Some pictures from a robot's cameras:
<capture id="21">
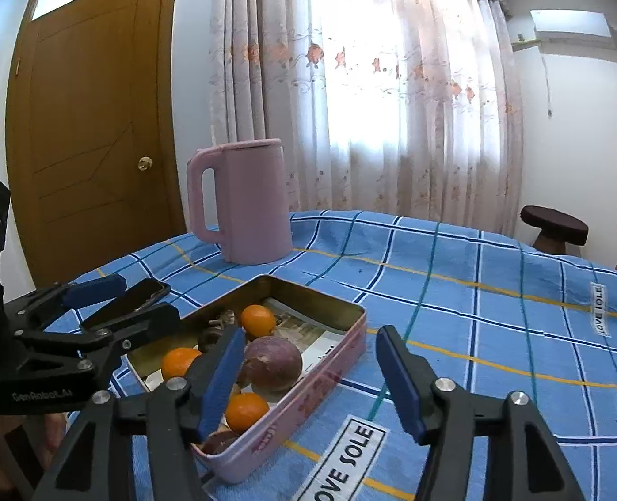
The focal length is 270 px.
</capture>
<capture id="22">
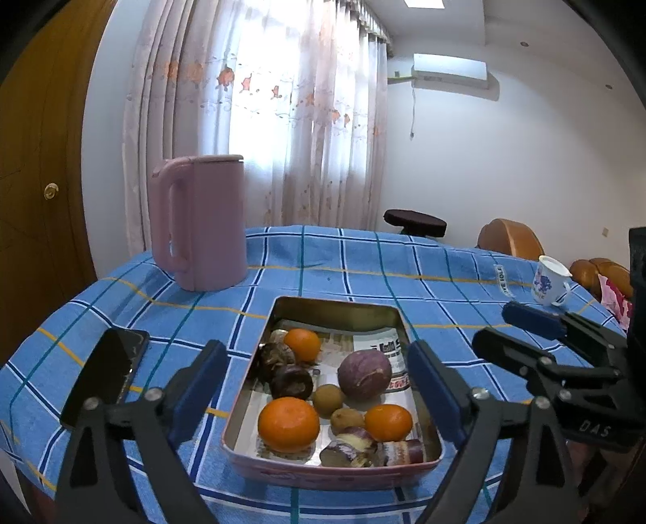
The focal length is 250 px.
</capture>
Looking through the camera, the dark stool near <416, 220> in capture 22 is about 201.9 centimeters away.
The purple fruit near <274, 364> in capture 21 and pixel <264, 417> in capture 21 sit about 5.4 centimeters from each other.
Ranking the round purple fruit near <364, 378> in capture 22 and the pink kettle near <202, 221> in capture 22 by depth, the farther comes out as the pink kettle.
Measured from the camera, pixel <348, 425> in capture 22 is 16.6 centimeters away.
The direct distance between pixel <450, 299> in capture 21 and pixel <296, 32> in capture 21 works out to 118.8 centimeters.
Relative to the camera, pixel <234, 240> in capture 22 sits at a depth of 38.1 centimeters.
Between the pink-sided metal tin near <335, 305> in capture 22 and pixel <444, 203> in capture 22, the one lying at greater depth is pixel <444, 203> in capture 22.
